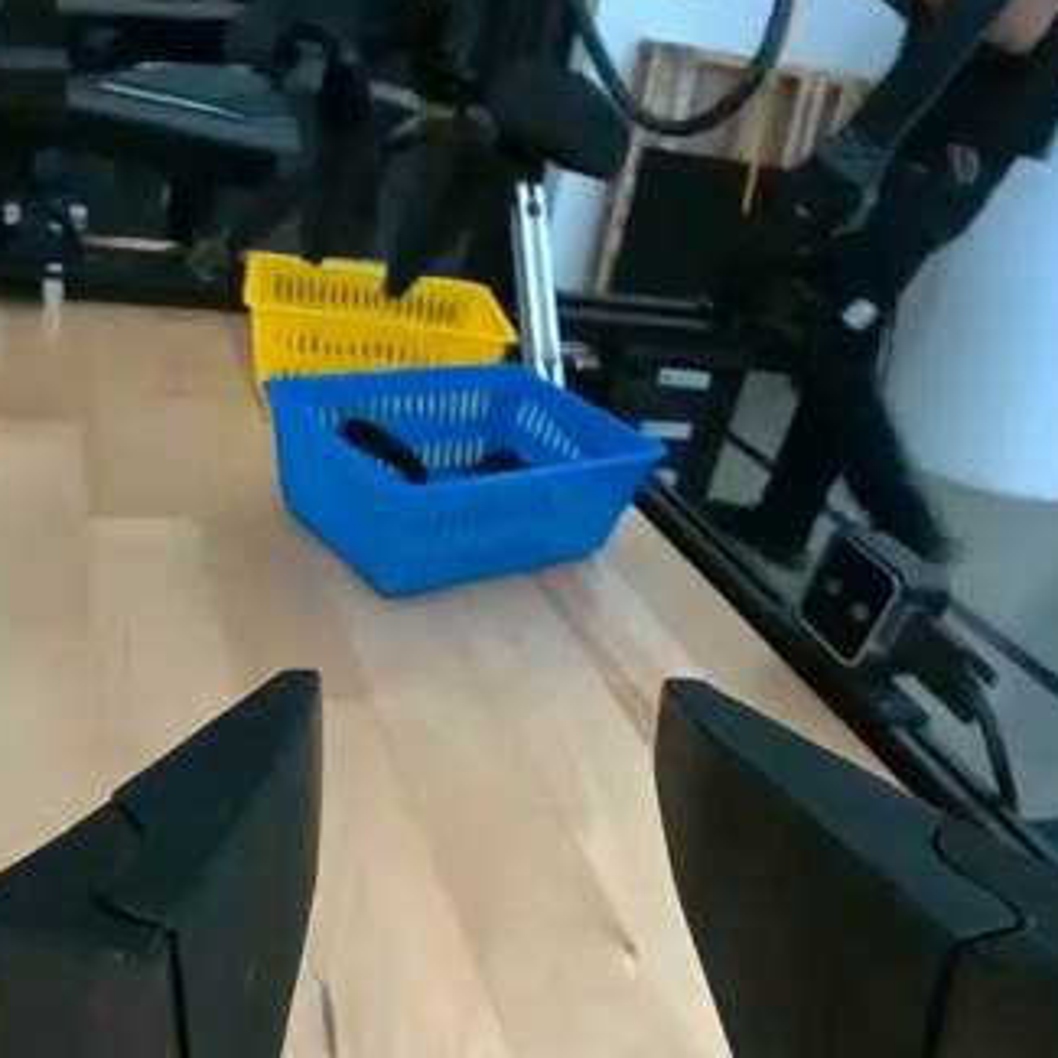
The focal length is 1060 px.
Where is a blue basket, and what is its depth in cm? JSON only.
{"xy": [457, 529], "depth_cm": 43.3}
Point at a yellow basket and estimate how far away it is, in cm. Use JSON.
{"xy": [333, 327], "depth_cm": 60.0}
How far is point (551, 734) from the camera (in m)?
0.367
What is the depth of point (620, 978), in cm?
27.7
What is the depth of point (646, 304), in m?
0.814
